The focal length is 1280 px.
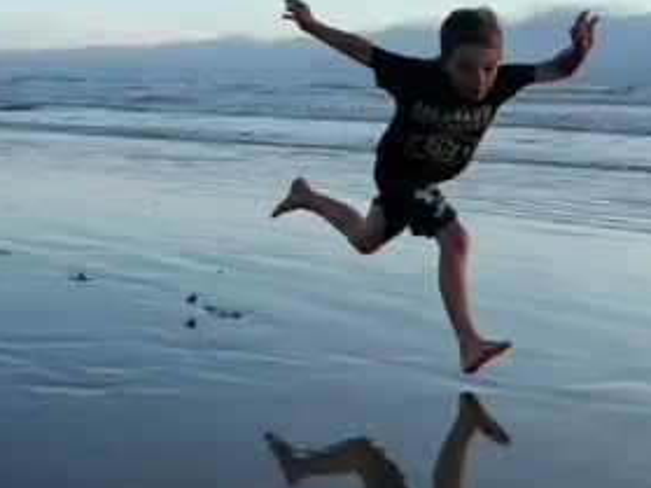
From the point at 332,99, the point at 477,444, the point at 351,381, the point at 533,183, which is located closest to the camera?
the point at 477,444

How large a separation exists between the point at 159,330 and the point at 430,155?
200 centimetres

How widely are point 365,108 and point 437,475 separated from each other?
37.2 m

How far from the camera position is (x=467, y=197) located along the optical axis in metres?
15.5

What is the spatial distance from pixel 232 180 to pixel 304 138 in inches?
411

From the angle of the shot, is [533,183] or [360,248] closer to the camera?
[360,248]

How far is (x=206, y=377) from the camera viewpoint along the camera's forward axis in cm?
622

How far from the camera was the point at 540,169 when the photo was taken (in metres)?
20.3

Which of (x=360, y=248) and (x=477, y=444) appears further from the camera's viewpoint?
(x=360, y=248)

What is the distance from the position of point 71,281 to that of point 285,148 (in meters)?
16.0

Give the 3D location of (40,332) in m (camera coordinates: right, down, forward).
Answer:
(-1.58, 0.49, 6.97)

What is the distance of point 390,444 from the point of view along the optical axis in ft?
17.2

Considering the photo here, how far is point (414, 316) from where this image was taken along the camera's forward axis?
802 cm

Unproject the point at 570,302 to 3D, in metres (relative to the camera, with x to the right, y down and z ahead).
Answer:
(1.60, 0.38, 8.71)

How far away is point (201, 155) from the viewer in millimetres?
22061

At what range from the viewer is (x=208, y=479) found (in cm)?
465

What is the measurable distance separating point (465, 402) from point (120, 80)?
72.0 m

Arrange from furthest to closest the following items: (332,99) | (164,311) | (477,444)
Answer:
(332,99), (164,311), (477,444)

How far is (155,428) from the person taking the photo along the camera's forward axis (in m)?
5.25

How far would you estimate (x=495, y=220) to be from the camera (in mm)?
13123

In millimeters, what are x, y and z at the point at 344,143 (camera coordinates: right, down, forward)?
(366, -2087, 26644)

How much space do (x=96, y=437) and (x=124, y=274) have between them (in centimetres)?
411

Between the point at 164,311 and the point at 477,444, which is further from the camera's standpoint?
the point at 164,311
